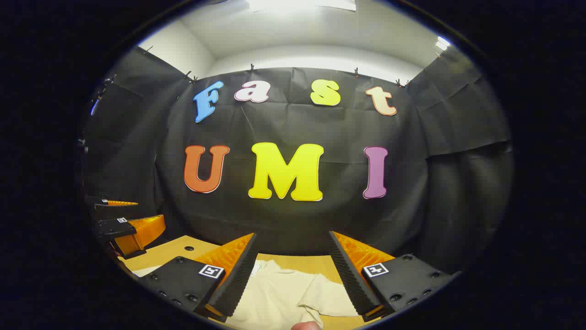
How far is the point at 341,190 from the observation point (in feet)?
2.36

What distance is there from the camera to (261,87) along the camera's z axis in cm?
81.8

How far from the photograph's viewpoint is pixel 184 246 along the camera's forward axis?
500 millimetres

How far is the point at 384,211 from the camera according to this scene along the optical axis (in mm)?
695

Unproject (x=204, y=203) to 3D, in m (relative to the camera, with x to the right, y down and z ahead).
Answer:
(-0.515, 0.224, 0.704)

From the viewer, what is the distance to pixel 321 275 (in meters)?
0.44

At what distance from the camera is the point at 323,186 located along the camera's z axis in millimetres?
725

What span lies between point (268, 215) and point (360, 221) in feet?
1.62

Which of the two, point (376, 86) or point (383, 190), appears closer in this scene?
point (383, 190)

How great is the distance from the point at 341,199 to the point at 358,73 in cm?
111.6

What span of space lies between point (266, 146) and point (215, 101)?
21.44 inches

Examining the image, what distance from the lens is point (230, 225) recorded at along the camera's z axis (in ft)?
2.28

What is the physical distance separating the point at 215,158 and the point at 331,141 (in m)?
0.66

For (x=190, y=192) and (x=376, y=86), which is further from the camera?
(x=376, y=86)

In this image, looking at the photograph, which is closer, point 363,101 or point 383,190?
point 383,190

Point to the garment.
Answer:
(279,293)

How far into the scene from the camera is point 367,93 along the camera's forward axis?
2.657 feet

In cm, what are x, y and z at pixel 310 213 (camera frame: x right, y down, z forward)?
(8.3, 25.6, 70.6)
